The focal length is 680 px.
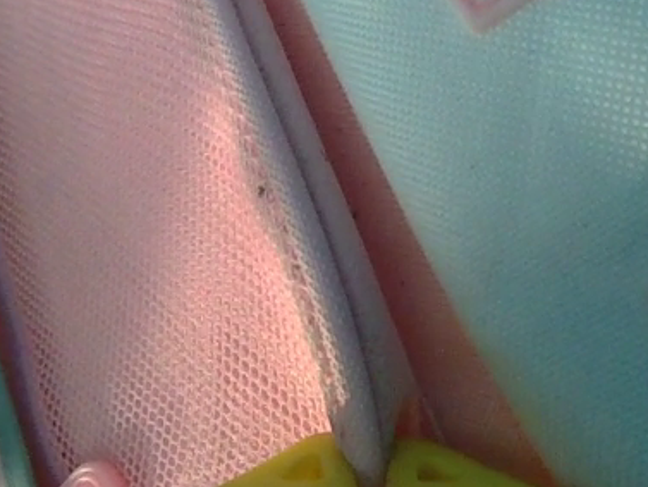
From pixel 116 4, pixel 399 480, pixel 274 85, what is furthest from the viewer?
pixel 116 4

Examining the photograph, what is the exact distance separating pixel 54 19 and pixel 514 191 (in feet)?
0.332

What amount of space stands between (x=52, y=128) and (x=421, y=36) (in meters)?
0.085

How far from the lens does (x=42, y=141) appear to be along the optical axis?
14.0cm

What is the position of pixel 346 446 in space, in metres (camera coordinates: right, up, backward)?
(0.003, -0.025, -0.084)

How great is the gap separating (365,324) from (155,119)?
2.14 inches

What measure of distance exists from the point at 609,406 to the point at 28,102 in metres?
0.125

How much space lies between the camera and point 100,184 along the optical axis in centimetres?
12.9

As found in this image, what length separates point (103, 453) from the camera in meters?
0.130

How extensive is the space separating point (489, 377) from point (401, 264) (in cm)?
1.9

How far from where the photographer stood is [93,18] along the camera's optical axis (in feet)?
0.416

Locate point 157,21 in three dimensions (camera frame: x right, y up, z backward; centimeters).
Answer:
(-2.8, 3.7, -11.4)

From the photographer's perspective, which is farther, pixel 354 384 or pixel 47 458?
pixel 47 458

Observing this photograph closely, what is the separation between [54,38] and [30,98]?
1.5 centimetres

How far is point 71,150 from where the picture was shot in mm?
134

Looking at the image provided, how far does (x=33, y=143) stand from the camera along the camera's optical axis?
142 mm

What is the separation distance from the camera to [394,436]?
0.087m

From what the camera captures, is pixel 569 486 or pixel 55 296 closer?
pixel 569 486

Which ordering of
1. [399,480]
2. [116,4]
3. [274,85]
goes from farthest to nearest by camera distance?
[116,4]
[274,85]
[399,480]

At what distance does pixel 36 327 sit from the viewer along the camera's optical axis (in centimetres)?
14.4

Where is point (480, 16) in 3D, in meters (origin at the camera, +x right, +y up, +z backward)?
(0.019, 0.027, -0.079)

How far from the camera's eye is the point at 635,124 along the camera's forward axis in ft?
0.229

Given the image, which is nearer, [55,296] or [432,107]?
[432,107]
